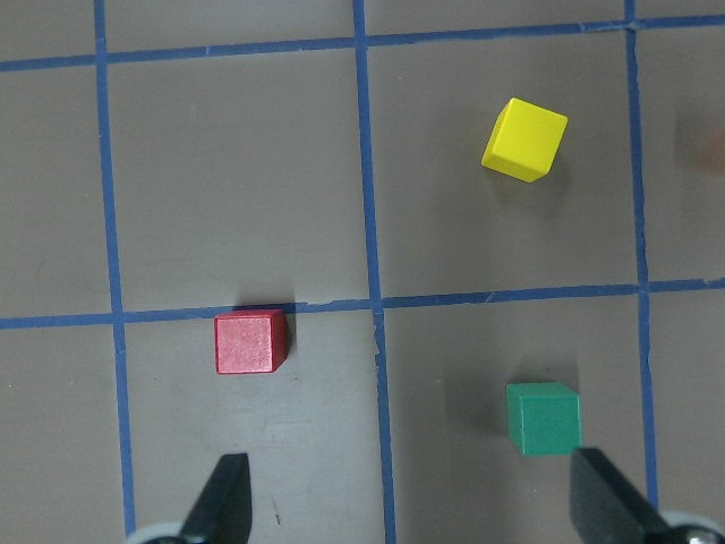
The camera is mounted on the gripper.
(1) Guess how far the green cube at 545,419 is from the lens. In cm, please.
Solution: Maybe 42.9 cm.
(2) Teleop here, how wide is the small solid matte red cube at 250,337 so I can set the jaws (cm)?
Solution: That'd be about 6.4 cm.
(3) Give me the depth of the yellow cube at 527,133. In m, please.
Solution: Maybe 0.427 m.
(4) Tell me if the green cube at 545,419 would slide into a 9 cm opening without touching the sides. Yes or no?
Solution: yes
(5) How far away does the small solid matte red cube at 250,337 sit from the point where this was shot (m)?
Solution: About 0.430 m.
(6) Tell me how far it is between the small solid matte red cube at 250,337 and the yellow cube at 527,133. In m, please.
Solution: It comes to 0.280 m.
